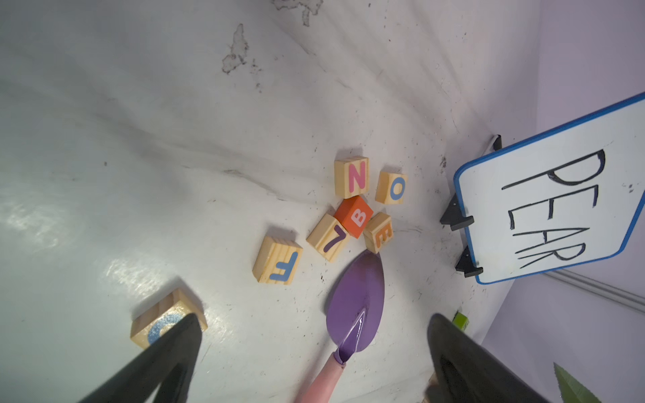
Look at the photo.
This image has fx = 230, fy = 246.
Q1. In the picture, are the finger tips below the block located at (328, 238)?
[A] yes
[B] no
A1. A

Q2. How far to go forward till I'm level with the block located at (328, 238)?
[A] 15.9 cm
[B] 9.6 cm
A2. B

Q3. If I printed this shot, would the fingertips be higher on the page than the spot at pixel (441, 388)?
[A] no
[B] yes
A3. B

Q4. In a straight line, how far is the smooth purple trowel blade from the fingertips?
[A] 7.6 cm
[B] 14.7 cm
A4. B

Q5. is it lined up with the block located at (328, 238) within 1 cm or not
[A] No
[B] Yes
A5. A

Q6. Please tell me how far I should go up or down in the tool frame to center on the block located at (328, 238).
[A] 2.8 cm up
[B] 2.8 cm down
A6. B

